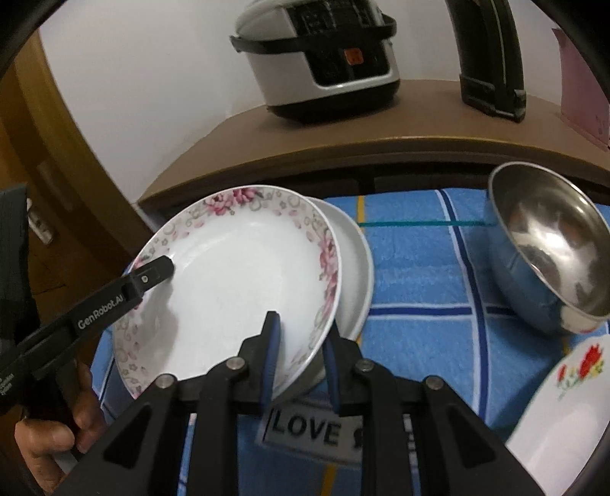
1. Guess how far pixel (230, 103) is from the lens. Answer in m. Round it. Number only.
0.52
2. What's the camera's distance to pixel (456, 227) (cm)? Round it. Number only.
15
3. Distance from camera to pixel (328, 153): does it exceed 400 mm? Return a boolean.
False
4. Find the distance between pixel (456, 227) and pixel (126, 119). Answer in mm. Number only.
505
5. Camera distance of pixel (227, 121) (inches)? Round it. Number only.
20
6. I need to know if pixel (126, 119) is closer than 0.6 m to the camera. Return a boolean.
True
